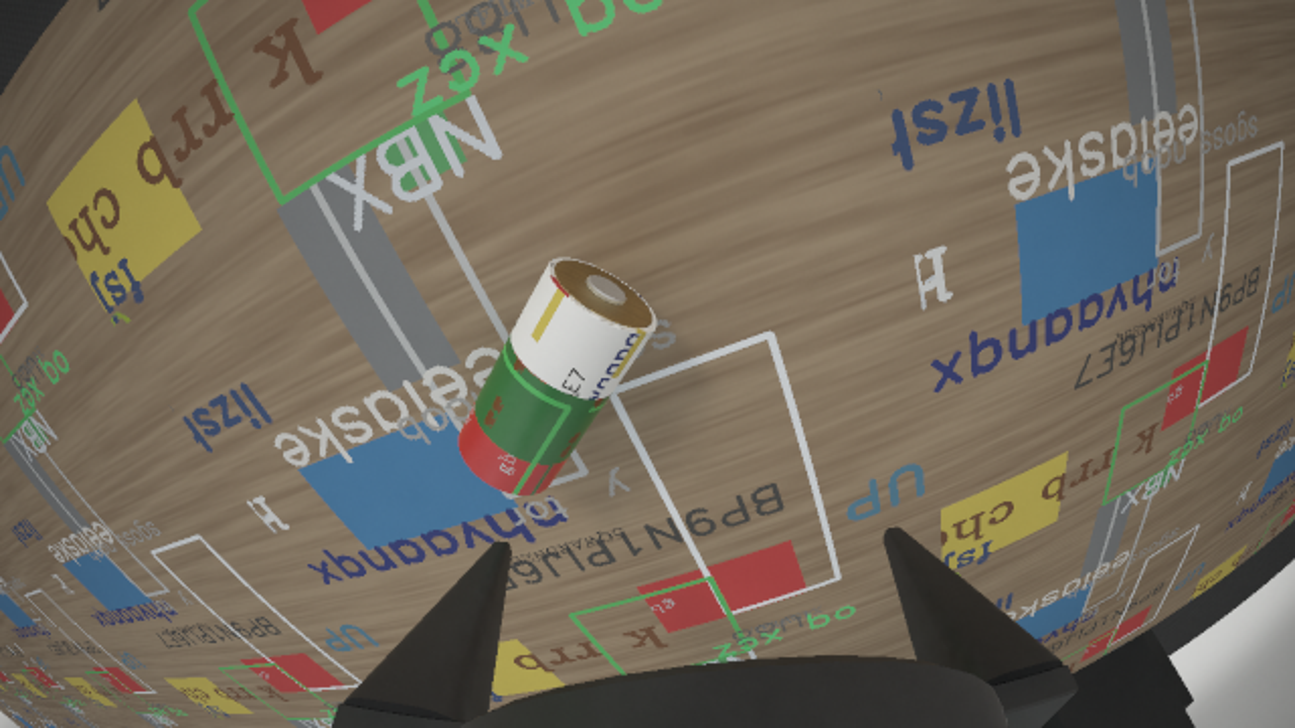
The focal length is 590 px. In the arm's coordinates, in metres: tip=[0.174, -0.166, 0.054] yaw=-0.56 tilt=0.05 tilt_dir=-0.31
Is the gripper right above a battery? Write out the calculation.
Battery: pixel (553, 375)
Going straight down, the gripper lands at: (680, 420)
Error right in the picture ~ -0.028 m
Error up in the picture ~ 0.032 m
Picture right, in the arm's axes = (cos(yaw), sin(yaw)) = (cos(-0.56), sin(-0.56)) = (0.847, -0.531)
Picture up, in the arm's axes = (-sin(yaw), cos(yaw)) = (0.531, 0.847)
Move = error right * picture right + error up * picture up = -0.028 * (0.847, -0.531) + 0.032 * (0.531, 0.847) = (-0.007, 0.042) m
Target = tip + move = (0.174, -0.166) + (-0.007, 0.042) = (0.167, -0.124) m
Length of the move = sqrt((-0.007)**2 + 0.042**2) = 0.043 m
Lined up (within 0.02 m)? 0.043 >= 0.02, so no
